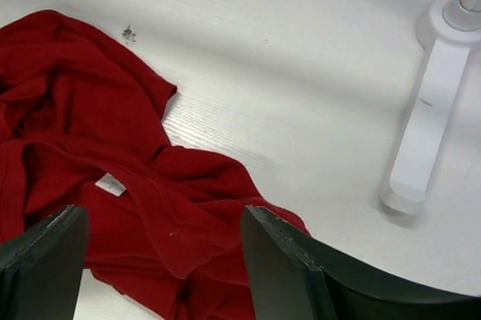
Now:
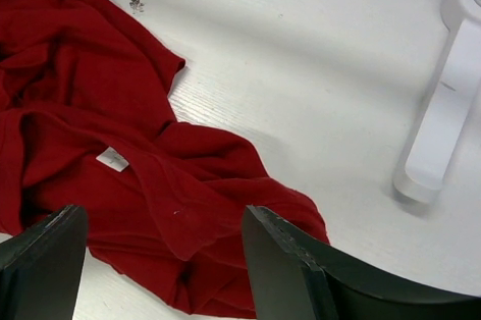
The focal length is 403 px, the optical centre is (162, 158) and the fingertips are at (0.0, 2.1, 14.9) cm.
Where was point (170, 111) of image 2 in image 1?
[164, 136]
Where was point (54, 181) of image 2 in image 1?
[55, 207]
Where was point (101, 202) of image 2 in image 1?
[101, 225]
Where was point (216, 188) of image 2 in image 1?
[209, 209]
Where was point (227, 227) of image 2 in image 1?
[221, 246]
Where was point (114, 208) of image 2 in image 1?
[114, 231]
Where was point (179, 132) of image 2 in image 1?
[174, 156]
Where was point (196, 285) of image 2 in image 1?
[195, 303]
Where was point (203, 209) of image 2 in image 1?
[197, 229]
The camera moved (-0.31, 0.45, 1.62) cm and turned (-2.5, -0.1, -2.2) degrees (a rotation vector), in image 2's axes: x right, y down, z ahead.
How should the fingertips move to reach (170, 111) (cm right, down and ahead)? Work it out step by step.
Match in image 1: (164, 136)
Lens distortion: small
Without the rotation = (164, 136) rotated by (2.5, 0.1, 2.2) degrees = (166, 118)
Shift in y = 118 - 111 = 7 px, too small to triangulate
Estimated depth ≈ 35.3 cm
Right of the camera = (x - centre x) · depth / focal length = (170 - 162) · 35.3 / 403 = 0.7 cm
Down from the camera = (y - centre y) · depth / focal length = (111 - 158) · 35.3 / 403 = -4.1 cm
From the fingertips = (right, down, depth) - fingertips = (0.7, -4.1, 35.3) - (0.0, 2.1, 14.9) = (0.7, -6.2, 20.4) cm
Between the fingers? no
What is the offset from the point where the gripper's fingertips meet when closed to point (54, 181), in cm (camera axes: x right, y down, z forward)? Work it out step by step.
Match in image 1: (55, 207)
Lens distortion: small
Without the rotation = (55, 207) rotated by (2.5, 0.1, 2.2) degrees = (55, 185)
Shift in y = 185 - 181 = 4 px, too small to triangulate
Estimated depth ≈ 32.0 cm
Right of the camera = (x - centre x) · depth / focal length = (54 - 162) · 32.0 / 403 = -8.6 cm
Down from the camera = (y - centre y) · depth / focal length = (181 - 158) · 32.0 / 403 = 1.8 cm
From the fingertips = (right, down, depth) - fingertips = (-8.6, 1.8, 32.0) - (0.0, 2.1, 14.9) = (-8.6, -0.3, 17.1) cm
Between the fingers? no
